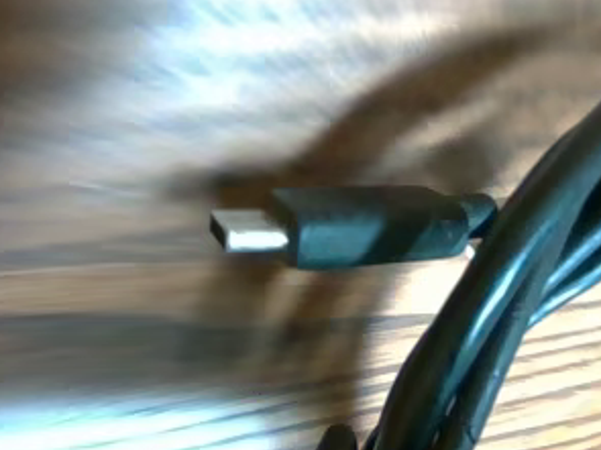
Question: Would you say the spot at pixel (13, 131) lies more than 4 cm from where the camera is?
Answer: Yes.

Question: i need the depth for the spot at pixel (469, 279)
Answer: The spot at pixel (469, 279) sits about 7.4 cm away.

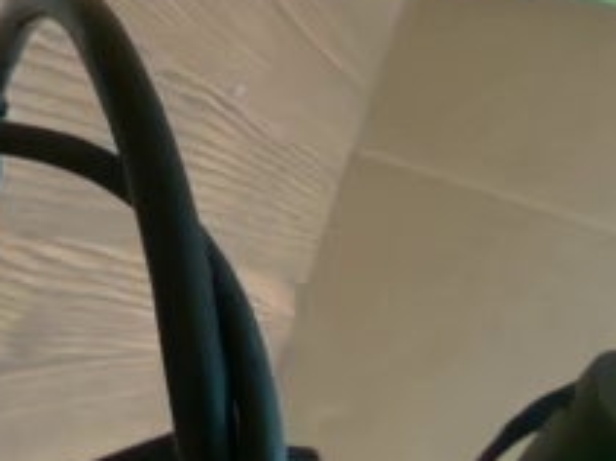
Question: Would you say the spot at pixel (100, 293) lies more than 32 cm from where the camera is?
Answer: Yes.

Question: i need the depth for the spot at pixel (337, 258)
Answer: The spot at pixel (337, 258) sits about 103.0 cm away.

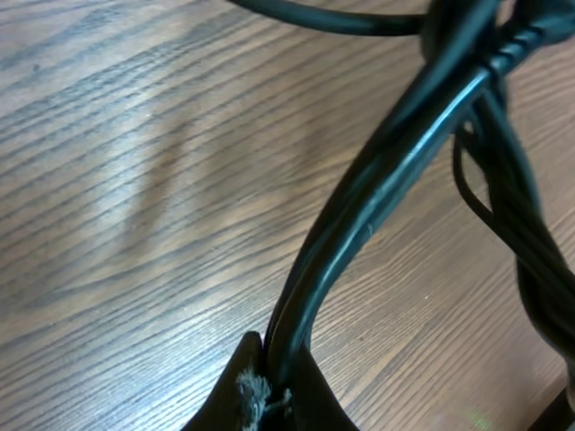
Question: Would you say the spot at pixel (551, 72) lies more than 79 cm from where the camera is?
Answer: No.

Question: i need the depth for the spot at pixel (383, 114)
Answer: The spot at pixel (383, 114) sits about 28.3 cm away.

